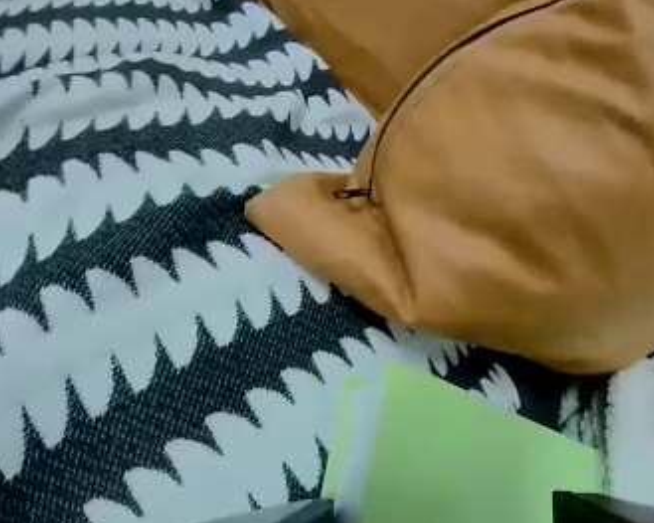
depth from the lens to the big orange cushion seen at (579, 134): 8.0 centimeters.
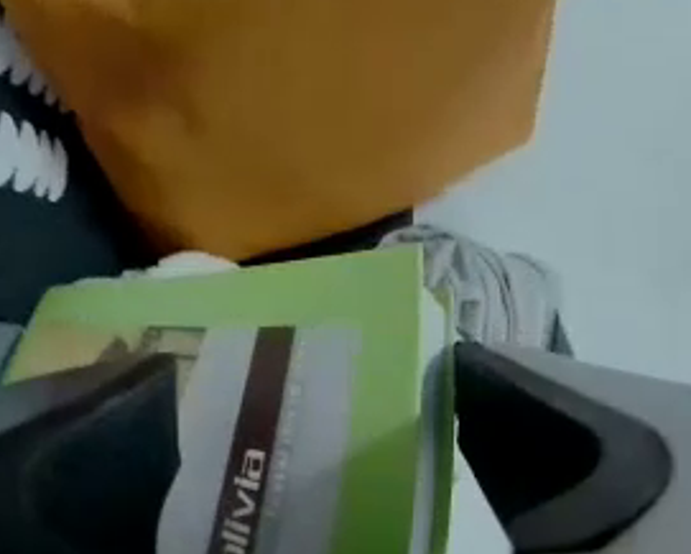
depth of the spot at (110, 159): 19.9 centimeters.
